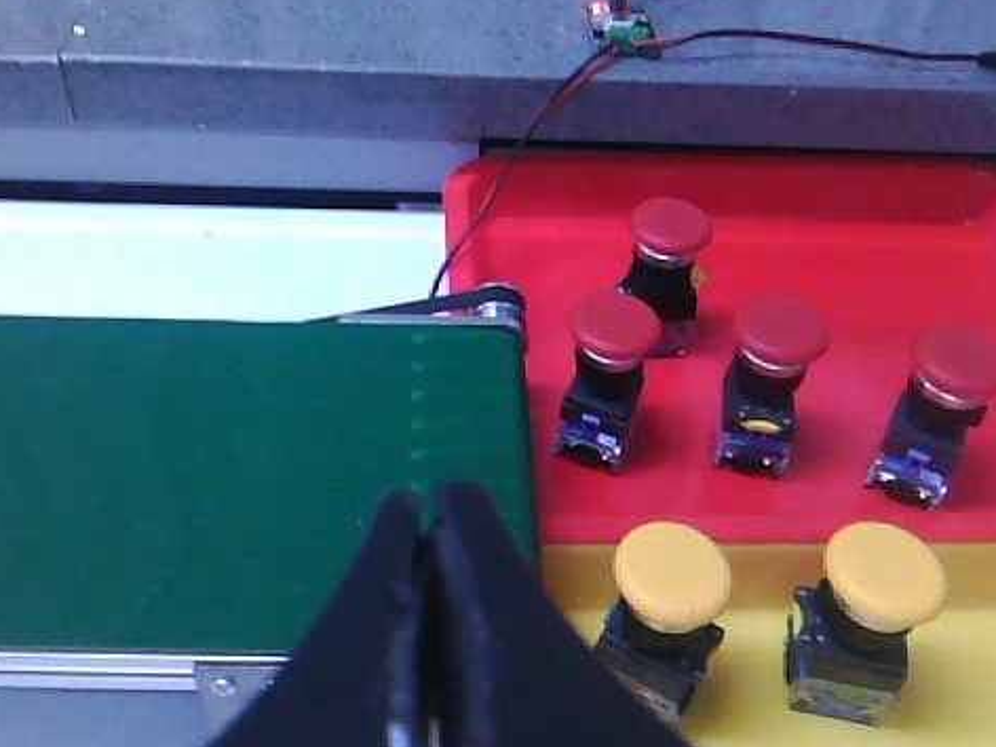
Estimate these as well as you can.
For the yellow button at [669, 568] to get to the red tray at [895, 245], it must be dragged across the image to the right.
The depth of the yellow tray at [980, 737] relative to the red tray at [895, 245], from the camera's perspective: closer.
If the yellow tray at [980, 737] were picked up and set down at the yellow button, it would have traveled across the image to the left.
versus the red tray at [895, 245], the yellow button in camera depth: closer
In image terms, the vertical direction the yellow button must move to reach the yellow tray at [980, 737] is down.
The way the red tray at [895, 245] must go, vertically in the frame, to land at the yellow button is down.
